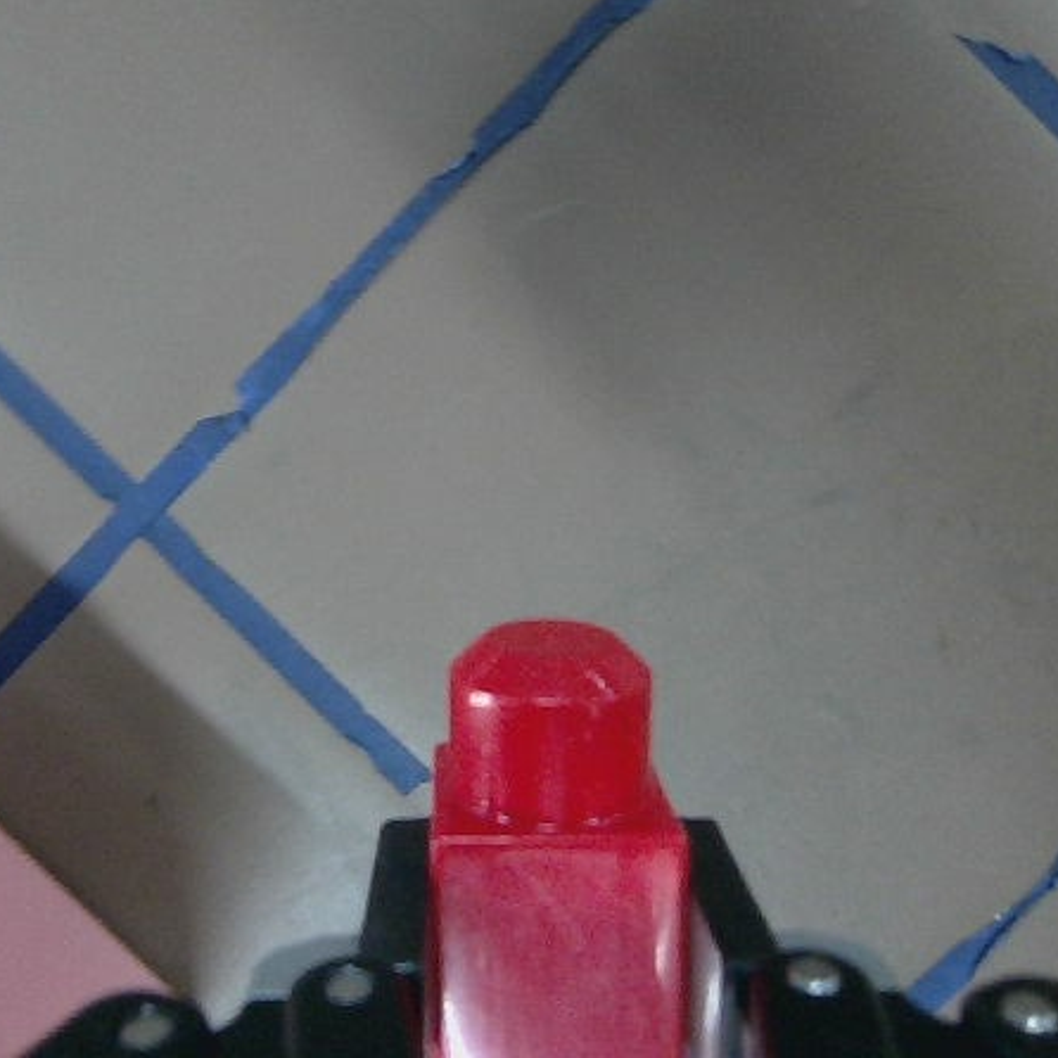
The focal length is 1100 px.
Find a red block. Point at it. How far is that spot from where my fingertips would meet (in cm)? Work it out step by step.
Where the fingertips would meet: at (548, 886), depth ≈ 16.0 cm
Red block: at (561, 845), depth ≈ 13.1 cm
Forward = object depth - fingertip depth = 13.1 - 16.0 = -2.9 cm
Right of the fingertips ≈ -0.1 cm
Down from the fingertips ≈ -1.5 cm
Distance = sqrt(forward^2 + right^2 + down^2) = sqrt((-2.9)^2 + (-0.1)^2 + (-1.5)^2) = 3.3 cm
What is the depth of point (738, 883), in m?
0.136
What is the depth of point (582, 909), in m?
0.131
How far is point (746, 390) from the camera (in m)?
0.282
